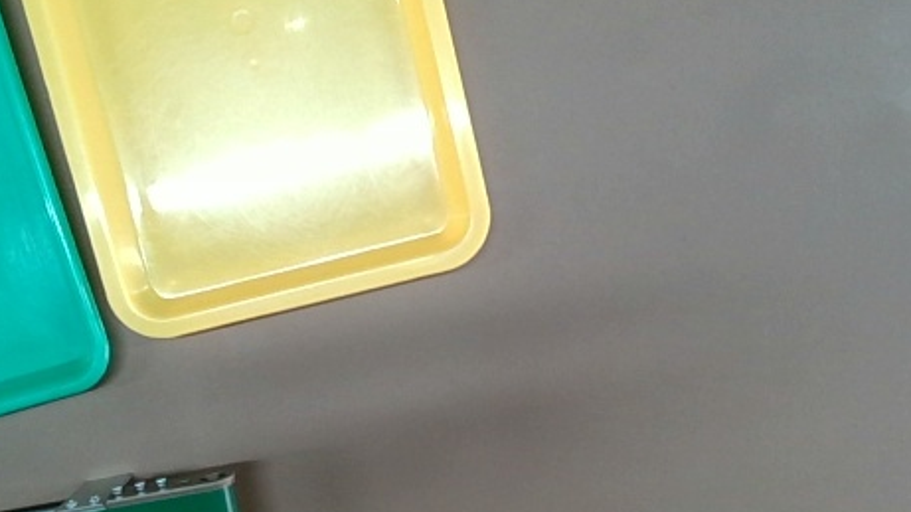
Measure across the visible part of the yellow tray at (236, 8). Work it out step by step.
True span ≈ 26.3 cm
Opposite edges: (52, 100), (443, 7)
Span in the image = √((443 − 52)² + (100 − 7)²) = 402 px
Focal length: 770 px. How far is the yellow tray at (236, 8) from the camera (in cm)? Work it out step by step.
Depth = focal length × true span ÷ span in the image = 770 × 26.3 ÷ 402 = 50.4 cm
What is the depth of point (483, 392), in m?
0.558
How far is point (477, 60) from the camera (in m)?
0.531
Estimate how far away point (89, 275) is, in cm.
53.6
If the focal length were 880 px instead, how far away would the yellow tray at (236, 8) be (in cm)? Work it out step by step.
Depth = focal length × true span ÷ span in the image = 880 × 26.3 ÷ 402 = 57.6 cm
